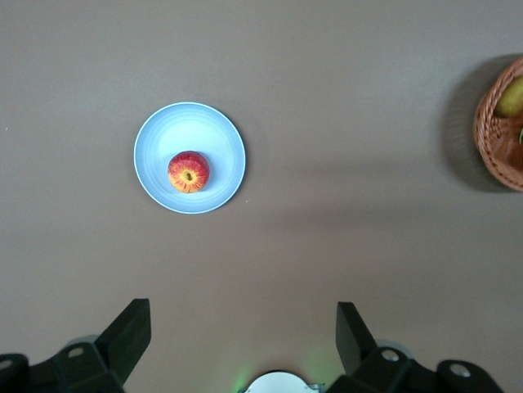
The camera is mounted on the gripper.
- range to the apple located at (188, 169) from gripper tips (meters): 0.400
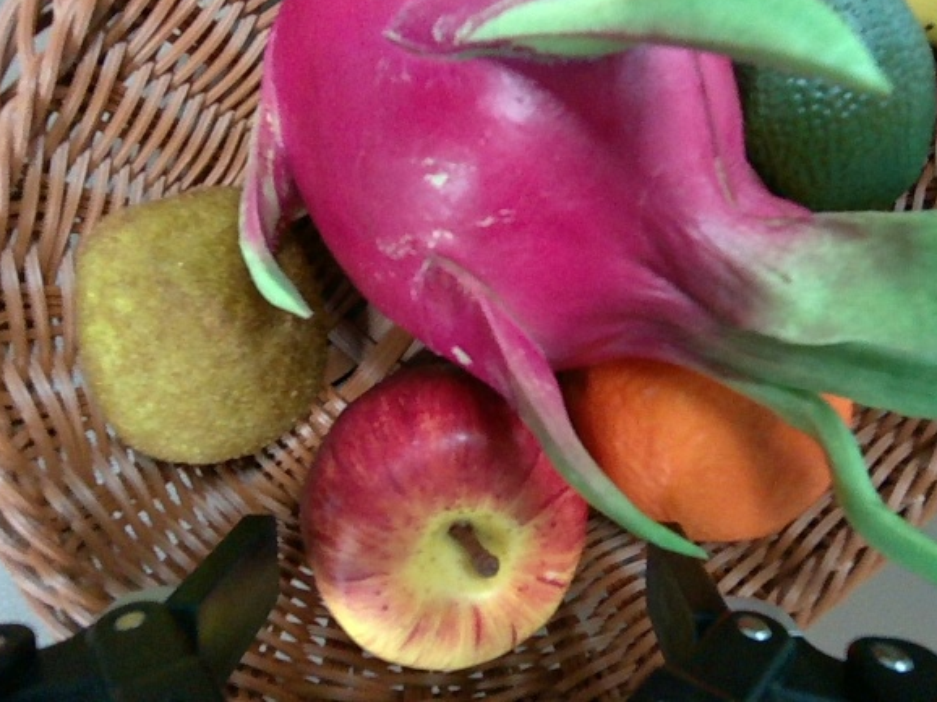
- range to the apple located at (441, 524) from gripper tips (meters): 0.030
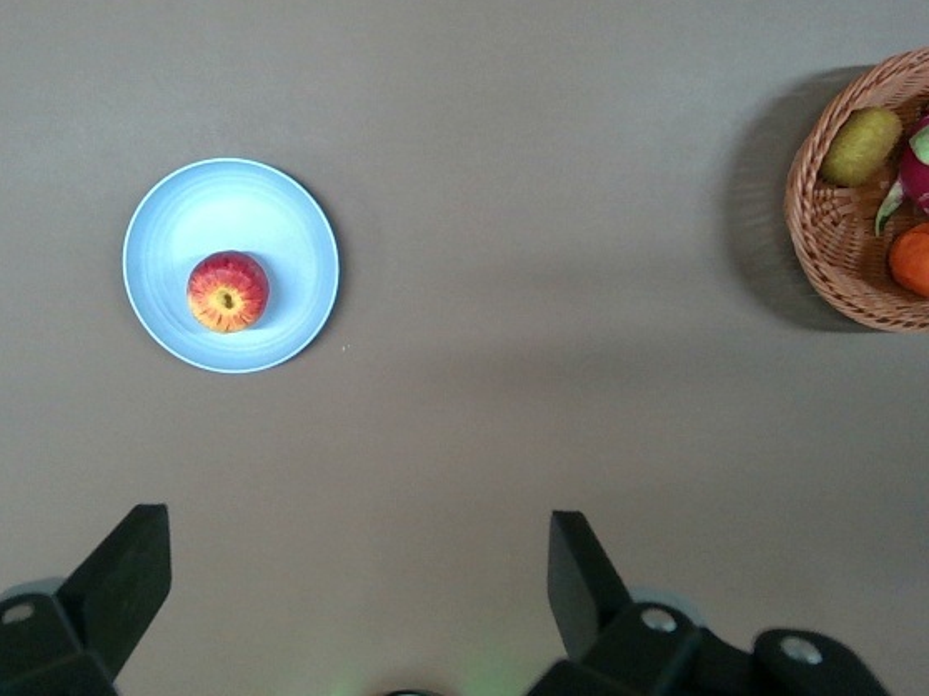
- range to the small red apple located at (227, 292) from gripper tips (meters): 0.424
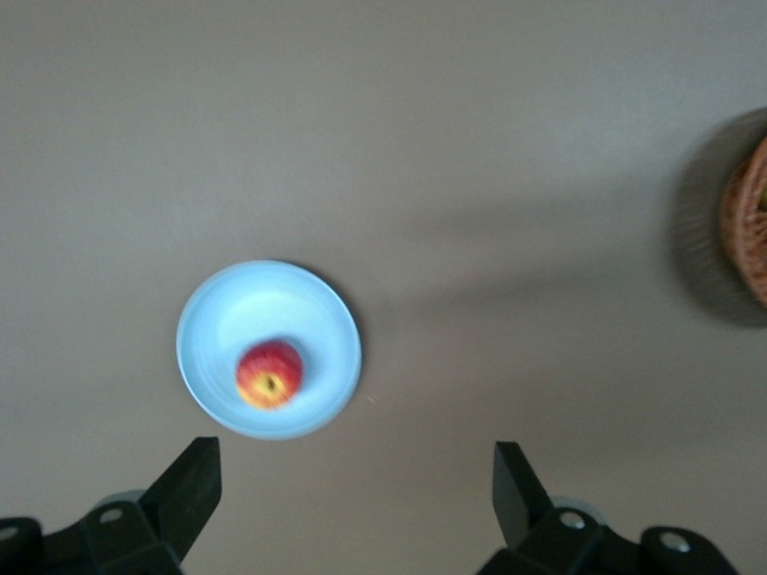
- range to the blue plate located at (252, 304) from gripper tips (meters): 0.384
